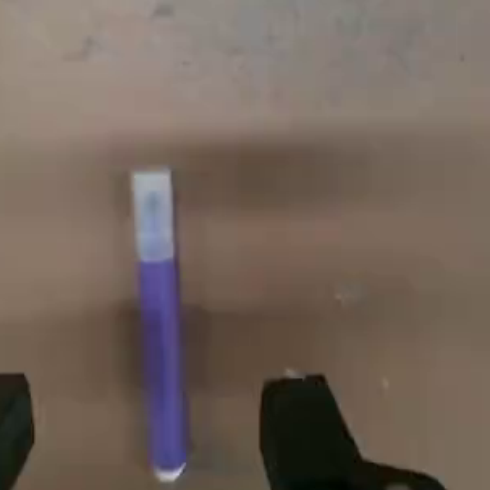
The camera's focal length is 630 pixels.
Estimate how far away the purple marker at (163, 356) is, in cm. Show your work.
Real span ≈ 13.5 cm
Endpoints: (151, 170), (171, 480)
Span in pixels = √((171 − 151)² + (480 − 170)²) = 311 px
Distance from the camera = focal length × real span ÷ span in pixels = 630 × 13.5 ÷ 311 = 27.3 cm
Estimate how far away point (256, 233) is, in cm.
25.7
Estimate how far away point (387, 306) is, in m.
0.260
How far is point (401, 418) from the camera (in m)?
0.269
